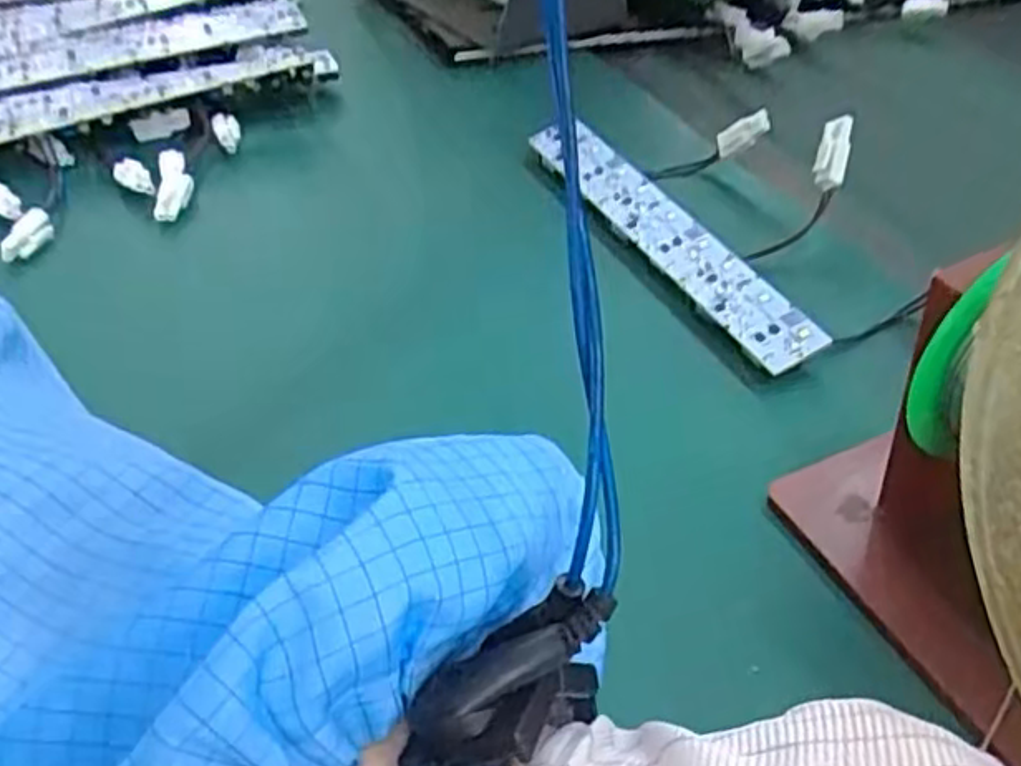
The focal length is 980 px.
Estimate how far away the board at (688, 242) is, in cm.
38.1
